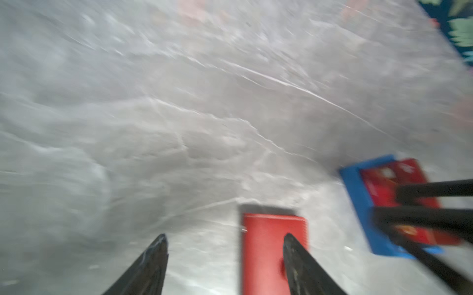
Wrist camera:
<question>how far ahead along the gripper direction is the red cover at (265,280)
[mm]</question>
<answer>36 millimeters.</answer>
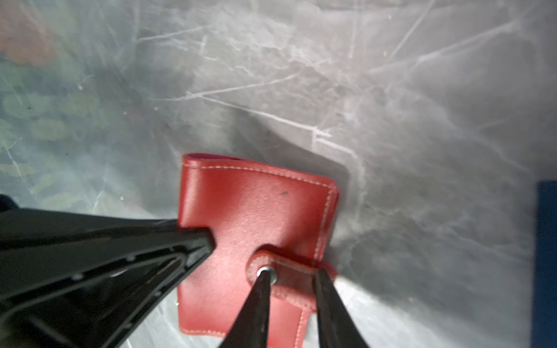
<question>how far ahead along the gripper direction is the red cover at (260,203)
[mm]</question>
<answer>20 millimeters.</answer>
